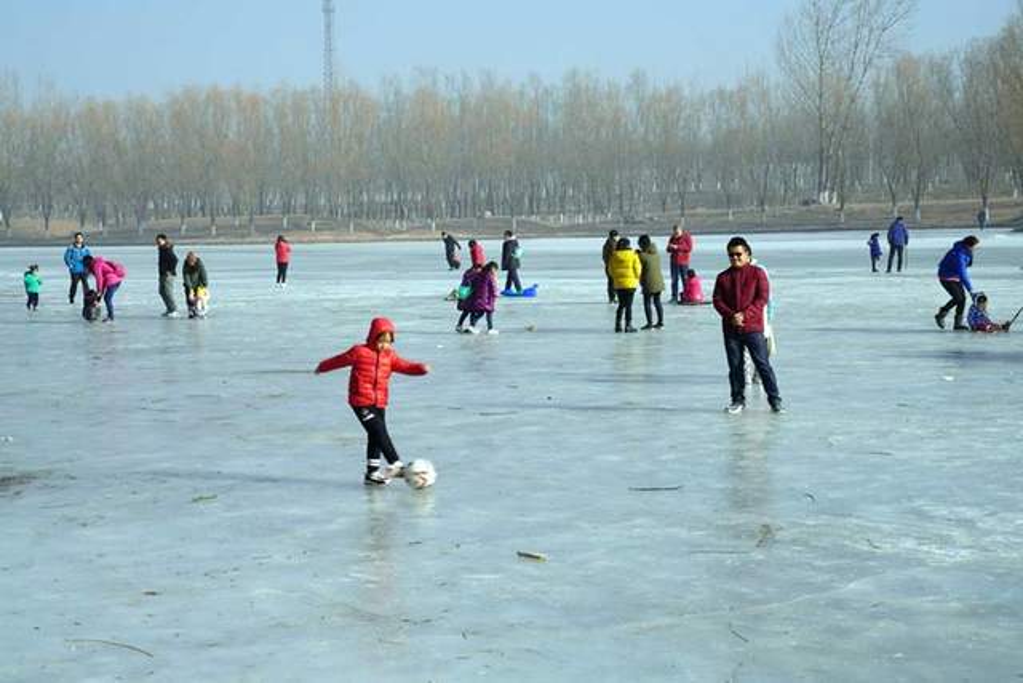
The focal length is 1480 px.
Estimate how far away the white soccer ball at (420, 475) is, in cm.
886.7
